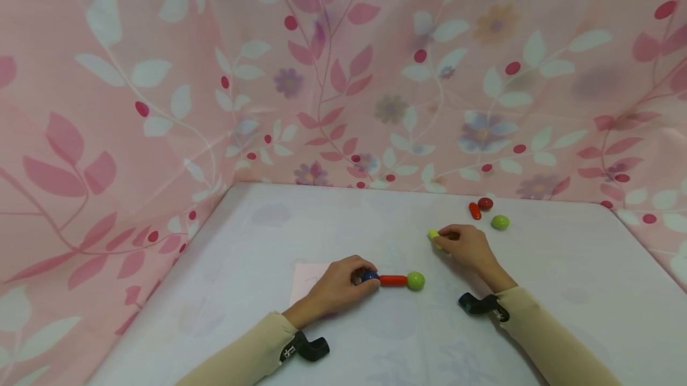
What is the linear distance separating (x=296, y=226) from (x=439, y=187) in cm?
39.1

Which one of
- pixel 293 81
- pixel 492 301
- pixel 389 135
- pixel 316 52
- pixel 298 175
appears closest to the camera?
pixel 492 301

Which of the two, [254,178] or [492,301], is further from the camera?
[254,178]

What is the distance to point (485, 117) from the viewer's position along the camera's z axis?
1.755 ft

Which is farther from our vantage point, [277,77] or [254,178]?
[254,178]

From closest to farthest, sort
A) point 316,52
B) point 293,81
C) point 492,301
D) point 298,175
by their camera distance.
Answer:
1. point 492,301
2. point 316,52
3. point 293,81
4. point 298,175

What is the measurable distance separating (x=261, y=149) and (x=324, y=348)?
1.699 feet

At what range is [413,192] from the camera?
710mm

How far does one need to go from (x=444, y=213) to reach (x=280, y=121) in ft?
1.562

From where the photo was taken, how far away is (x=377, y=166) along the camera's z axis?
658 mm

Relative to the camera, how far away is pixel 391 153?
2.065 feet

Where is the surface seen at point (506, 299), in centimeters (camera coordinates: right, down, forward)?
(25.5, 18.7, 39.6)

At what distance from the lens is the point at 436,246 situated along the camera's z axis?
53.8 cm

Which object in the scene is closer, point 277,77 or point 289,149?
point 277,77

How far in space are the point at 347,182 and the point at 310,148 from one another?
0.499ft

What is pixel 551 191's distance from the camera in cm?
63.4

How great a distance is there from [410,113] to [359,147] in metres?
0.151

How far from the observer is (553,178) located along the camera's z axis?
0.611 m

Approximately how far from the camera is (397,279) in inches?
18.71

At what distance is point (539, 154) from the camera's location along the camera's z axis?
572 mm

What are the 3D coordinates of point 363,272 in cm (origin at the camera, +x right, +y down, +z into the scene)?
(3.4, 17.2, 49.3)

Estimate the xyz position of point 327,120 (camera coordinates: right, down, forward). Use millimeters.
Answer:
(-40, -178, 553)

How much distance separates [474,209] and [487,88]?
30.4 centimetres
